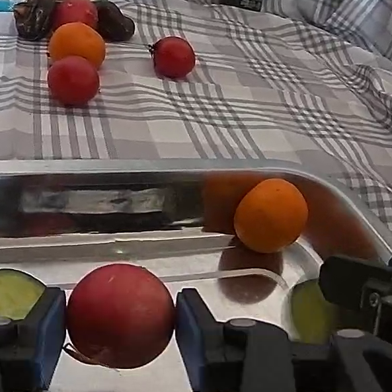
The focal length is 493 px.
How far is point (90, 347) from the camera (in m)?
0.142
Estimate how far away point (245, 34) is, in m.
0.515
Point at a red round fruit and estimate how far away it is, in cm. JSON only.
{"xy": [120, 313], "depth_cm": 13.8}
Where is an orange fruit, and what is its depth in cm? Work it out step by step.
Pixel: (77, 45)
Edges: (49, 41), (104, 47)
Size in pixels = sqrt((104 - 49)^2 + (47 - 41)^2) = 55 px
True size ≈ 4.3 cm
Distance from the camera = focal length * true size / size in pixels = 493 * 4.3 / 55 = 38.5 cm
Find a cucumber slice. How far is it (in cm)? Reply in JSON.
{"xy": [1, 296], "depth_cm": 16.7}
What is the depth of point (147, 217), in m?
0.266
